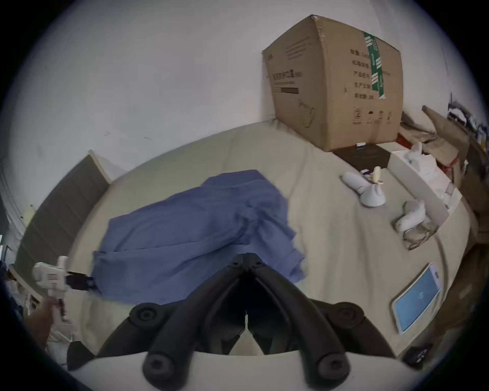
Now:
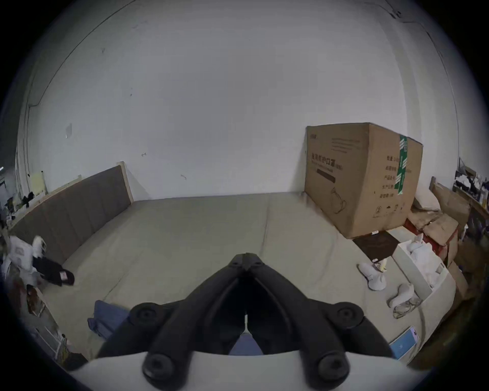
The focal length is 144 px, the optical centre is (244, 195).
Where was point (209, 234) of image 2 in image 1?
[171, 179]
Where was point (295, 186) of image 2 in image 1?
[264, 115]
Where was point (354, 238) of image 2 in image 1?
[335, 150]
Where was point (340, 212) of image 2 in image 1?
[312, 122]
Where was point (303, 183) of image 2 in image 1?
[273, 111]
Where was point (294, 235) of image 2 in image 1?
[259, 156]
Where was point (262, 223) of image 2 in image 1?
[225, 154]
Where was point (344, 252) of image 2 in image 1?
[323, 165]
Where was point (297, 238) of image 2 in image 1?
[262, 158]
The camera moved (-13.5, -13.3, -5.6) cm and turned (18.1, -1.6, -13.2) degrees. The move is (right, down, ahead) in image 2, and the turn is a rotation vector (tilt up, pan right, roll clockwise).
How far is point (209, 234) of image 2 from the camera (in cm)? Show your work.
Match in image 1: (171, 179)
Lens distortion: too large to triangulate
Depth ≈ 63.5 cm
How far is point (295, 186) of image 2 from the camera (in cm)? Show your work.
Match in image 1: (264, 115)
Lens distortion: too large to triangulate
Depth ≈ 107.7 cm
